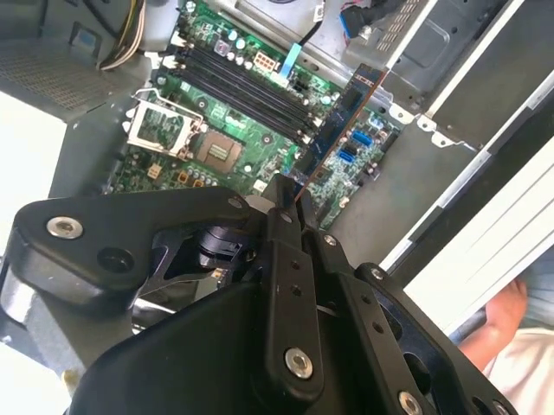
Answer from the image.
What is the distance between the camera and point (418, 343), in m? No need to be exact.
Its depth is about 0.09 m.
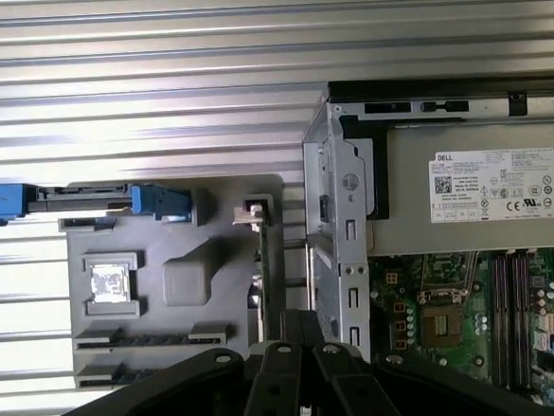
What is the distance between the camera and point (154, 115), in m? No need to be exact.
Its depth is about 0.37 m.
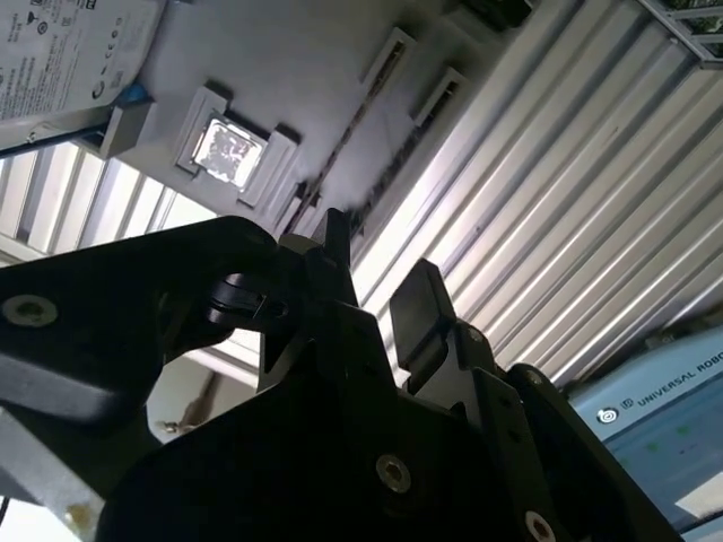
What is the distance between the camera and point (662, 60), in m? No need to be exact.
Its depth is about 0.26 m.
